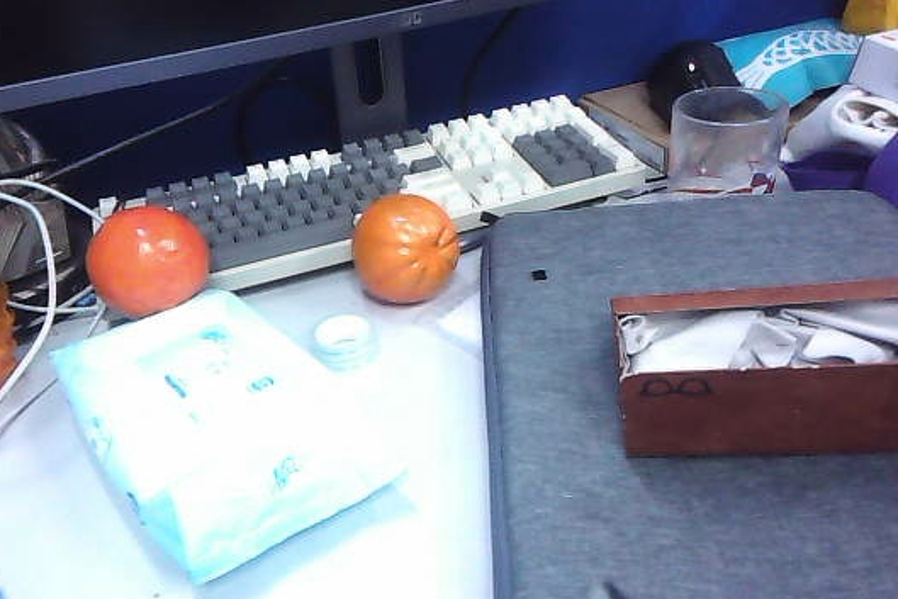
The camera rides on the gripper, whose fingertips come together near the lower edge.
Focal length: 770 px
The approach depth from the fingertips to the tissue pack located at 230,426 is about ten inches.
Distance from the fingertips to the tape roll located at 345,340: sixteen inches.
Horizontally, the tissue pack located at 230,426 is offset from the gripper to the left.
